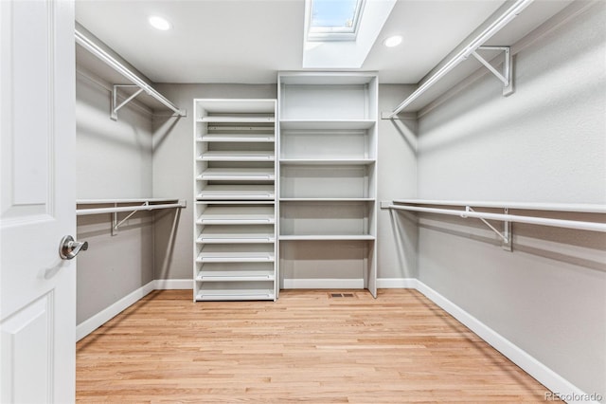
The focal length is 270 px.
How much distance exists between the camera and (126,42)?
206 cm

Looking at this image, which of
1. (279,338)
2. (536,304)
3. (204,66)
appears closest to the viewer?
(536,304)

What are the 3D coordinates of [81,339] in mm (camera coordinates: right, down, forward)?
(-1503, 937, 1853)

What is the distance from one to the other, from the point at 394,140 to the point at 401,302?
5.28 feet

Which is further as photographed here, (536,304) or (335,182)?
(335,182)

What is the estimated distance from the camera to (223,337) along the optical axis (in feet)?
6.27

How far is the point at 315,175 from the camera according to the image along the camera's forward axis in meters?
2.84

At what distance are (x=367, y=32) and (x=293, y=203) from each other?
1.63 metres

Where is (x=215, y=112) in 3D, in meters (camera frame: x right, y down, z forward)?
(-0.88, -0.90, 2.74)

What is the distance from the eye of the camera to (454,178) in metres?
2.22

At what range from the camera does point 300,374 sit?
1523mm

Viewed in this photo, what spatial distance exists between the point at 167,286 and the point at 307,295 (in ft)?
4.81

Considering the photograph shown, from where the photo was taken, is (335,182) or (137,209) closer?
(137,209)

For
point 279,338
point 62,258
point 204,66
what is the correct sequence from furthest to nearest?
1. point 204,66
2. point 279,338
3. point 62,258

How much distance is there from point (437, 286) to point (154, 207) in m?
2.55

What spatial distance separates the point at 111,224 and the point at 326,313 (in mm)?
1880

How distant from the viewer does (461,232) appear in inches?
83.8

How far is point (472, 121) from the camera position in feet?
6.62

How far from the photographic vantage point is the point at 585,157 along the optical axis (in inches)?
48.9

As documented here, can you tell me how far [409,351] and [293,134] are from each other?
2121mm

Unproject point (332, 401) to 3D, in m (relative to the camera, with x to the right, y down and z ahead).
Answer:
(0.15, 0.97, 1.33)

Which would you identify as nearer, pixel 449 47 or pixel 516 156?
pixel 516 156

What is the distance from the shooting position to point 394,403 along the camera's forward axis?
1.32m
